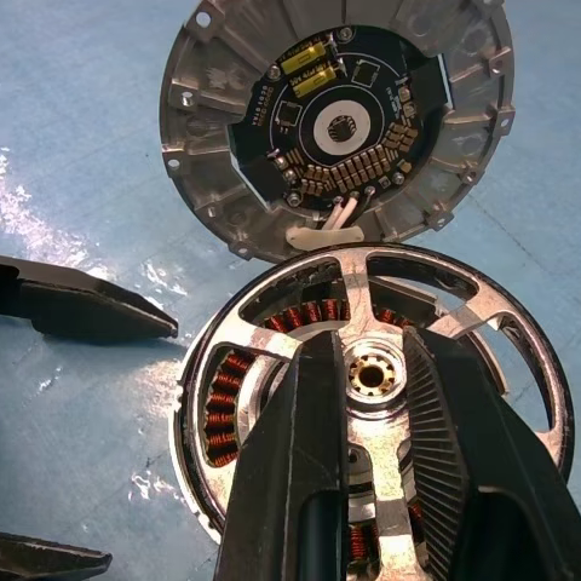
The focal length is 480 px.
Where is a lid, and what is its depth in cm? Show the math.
Position in the image: (334, 121)
Edges: (161, 131), (508, 131)
Size in the image = 508 - 161 = 347 px
Real size ~ 9.1 cm
Depth = focal length * real size / size in the image = 480 * 9.1 / 347 = 12.6 cm
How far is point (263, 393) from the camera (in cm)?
11.1
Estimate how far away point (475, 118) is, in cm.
12.7
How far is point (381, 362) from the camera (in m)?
0.103
